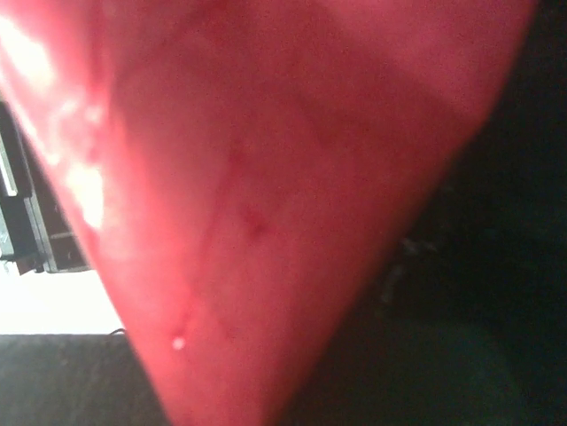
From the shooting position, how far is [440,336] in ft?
0.11

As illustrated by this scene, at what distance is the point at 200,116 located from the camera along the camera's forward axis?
2.01 inches

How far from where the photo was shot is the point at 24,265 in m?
0.21

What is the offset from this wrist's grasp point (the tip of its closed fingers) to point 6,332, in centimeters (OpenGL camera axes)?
(-53.6, -22.1, -57.0)

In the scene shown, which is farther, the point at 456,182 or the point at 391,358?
the point at 456,182

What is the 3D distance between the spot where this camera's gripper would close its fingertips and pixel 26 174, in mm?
140

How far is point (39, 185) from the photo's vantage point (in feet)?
0.68

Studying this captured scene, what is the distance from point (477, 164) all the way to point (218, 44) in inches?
1.75

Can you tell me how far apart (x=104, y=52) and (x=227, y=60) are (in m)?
0.02

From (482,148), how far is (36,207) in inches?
8.82

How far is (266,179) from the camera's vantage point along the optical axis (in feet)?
0.18

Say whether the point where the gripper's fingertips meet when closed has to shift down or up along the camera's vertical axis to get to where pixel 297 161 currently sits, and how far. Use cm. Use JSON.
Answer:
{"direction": "up", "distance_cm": 2.7}

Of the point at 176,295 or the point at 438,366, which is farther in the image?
the point at 176,295

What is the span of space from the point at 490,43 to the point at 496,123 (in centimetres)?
1.1

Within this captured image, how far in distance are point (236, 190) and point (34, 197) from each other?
0.20 meters

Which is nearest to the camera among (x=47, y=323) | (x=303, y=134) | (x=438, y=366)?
(x=438, y=366)

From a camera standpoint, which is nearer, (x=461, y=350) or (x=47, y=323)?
(x=461, y=350)

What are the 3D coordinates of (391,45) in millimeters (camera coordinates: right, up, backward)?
(15, 24, -56)

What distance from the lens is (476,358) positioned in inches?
1.31

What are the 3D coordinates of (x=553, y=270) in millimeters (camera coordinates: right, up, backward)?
(38, -8, -58)

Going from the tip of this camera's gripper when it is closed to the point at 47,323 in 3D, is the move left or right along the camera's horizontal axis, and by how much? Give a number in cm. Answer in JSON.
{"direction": "left", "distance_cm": 47.1}

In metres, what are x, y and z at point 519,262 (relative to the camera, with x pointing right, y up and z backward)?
(0.036, -0.008, -0.061)

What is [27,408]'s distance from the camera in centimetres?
2.8

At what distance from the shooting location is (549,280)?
5.8 centimetres

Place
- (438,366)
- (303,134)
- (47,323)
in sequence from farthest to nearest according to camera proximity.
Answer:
1. (47,323)
2. (303,134)
3. (438,366)

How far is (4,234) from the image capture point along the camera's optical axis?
0.667 feet
